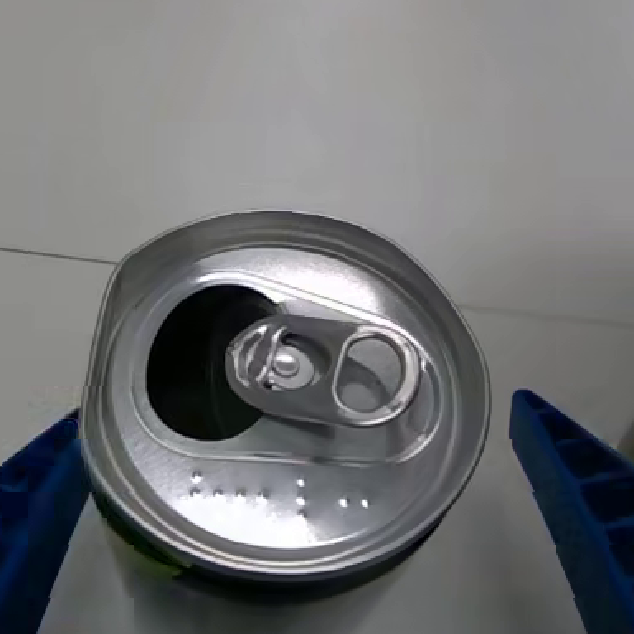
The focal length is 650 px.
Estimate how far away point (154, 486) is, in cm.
7.1
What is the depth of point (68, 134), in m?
0.264
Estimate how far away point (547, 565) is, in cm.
17.2
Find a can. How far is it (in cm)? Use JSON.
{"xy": [253, 443], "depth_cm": 7.6}
